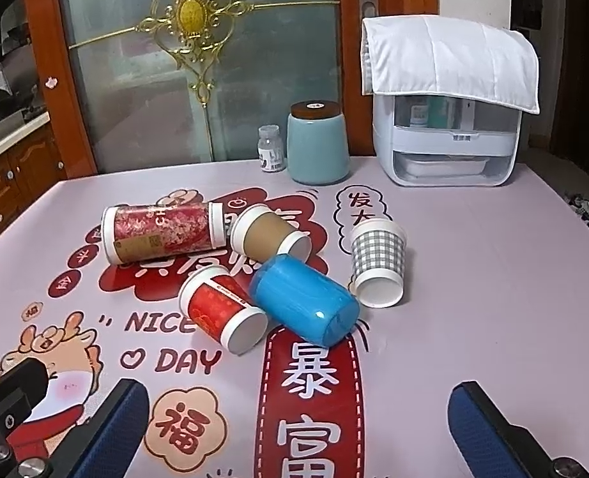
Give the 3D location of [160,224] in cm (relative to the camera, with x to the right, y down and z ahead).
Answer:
(-17.9, -2.1, 50.7)

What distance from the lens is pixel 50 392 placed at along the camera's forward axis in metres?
0.353

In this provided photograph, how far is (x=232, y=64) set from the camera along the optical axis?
2.519 ft

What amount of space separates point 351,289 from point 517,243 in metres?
0.282

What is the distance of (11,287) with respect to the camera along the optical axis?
0.520 meters

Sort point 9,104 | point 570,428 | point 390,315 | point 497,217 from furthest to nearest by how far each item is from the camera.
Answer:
1. point 9,104
2. point 497,217
3. point 390,315
4. point 570,428

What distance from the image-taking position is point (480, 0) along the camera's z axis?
2.022 ft

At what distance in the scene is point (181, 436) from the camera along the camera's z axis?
1.027 ft

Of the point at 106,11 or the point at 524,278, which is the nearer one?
the point at 524,278

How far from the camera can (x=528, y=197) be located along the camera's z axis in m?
0.641

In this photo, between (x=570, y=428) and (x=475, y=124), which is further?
(x=475, y=124)

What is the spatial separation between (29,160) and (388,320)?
1926mm

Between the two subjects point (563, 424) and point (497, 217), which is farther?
point (497, 217)

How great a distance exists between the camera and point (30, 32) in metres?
0.660

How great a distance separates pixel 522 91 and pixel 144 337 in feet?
2.194

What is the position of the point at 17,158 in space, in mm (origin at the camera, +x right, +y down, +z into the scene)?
(-1328, -426, 1521)

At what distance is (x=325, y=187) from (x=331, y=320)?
365mm

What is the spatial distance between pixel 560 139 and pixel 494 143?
9.650 feet

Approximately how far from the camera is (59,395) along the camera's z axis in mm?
350

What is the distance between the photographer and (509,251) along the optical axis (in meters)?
0.510

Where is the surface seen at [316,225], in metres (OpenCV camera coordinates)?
(0.033, -0.020, 0.593)

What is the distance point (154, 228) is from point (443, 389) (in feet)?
1.325

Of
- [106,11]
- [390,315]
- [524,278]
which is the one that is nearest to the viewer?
[390,315]
